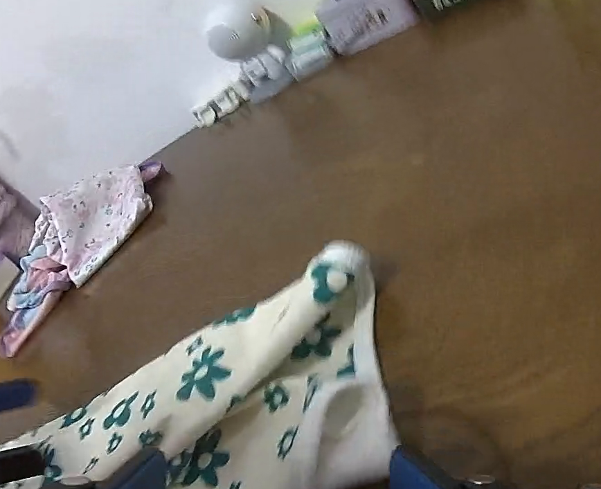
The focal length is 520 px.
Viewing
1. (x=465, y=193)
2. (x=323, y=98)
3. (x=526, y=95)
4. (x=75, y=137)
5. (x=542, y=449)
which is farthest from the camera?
(x=75, y=137)

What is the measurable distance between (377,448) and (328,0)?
0.543 m

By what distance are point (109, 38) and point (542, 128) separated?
2.170 feet

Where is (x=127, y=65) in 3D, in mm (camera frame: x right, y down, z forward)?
(-261, -285, 743)

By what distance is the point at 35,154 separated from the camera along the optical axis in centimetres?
90.7

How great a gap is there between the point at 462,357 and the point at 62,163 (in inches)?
35.65

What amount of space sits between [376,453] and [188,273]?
0.885ft

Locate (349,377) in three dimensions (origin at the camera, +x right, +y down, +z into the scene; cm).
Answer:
(2.1, 5.5, 21.1)

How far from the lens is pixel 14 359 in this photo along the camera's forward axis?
1.858ft

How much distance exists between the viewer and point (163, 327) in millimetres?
365

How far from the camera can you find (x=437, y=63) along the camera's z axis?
415mm

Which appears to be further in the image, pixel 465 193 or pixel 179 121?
pixel 179 121

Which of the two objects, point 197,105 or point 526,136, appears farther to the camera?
point 197,105

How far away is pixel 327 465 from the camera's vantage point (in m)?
0.174

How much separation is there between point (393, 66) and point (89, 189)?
393 millimetres

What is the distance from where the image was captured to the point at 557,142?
251 mm

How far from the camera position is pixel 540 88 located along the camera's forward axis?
29.7 centimetres

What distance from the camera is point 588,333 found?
165 mm

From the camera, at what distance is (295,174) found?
16.37 inches

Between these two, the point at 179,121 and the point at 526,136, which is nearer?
the point at 526,136

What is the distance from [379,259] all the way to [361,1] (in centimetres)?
38.9

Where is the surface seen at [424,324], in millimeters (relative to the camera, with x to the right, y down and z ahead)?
(53, 33, 218)

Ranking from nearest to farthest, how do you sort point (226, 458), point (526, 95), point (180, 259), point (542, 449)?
point (542, 449) < point (226, 458) < point (526, 95) < point (180, 259)
